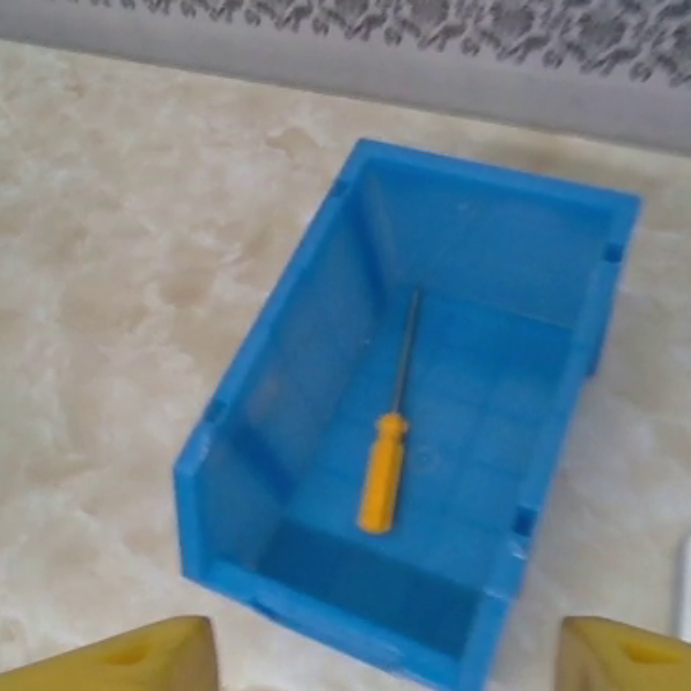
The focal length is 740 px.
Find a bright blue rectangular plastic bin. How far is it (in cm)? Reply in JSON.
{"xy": [514, 255], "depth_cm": 40.9}
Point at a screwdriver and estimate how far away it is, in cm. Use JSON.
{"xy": [379, 493], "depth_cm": 39.5}
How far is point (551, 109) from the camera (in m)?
0.539
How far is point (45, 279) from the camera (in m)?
0.534
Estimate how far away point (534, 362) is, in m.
0.440
